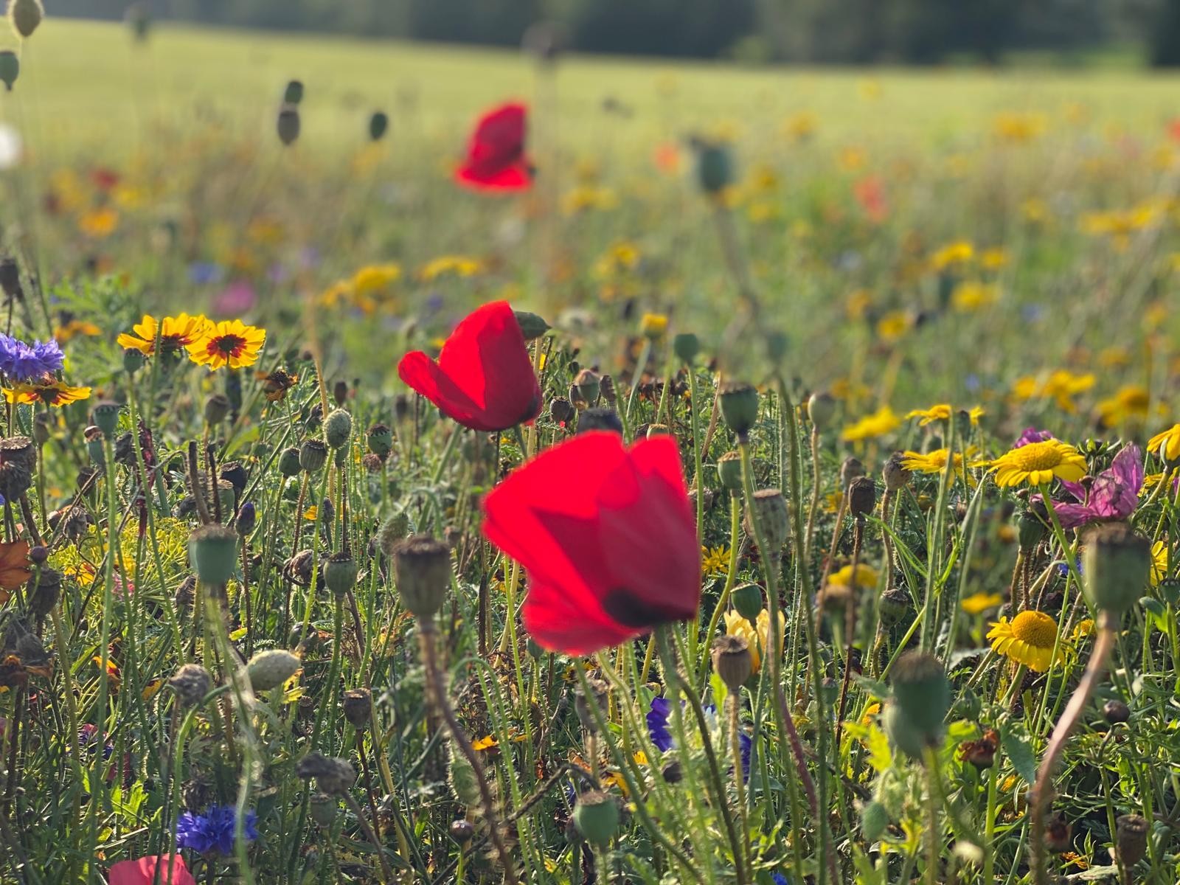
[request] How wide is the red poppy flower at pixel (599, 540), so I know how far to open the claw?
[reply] 4.6 cm
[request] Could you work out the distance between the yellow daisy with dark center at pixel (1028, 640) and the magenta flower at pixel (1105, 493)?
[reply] 4.8 cm
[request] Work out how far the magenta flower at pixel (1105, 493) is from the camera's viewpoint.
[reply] 58.1 cm
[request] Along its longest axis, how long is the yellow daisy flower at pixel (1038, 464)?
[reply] 3.2 cm
